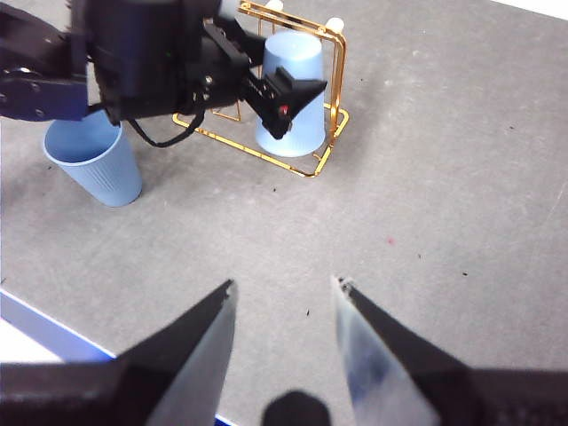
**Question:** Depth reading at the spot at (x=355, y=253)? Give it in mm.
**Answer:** 473 millimeters

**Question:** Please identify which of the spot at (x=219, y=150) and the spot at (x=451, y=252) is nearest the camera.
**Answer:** the spot at (x=451, y=252)

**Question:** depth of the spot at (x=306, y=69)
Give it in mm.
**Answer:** 359 millimeters

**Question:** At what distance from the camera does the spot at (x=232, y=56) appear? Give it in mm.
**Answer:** 320 millimeters

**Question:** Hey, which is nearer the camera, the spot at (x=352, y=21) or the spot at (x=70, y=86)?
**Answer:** the spot at (x=70, y=86)

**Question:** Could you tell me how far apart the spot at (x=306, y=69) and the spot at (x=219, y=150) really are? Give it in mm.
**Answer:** 224 millimeters

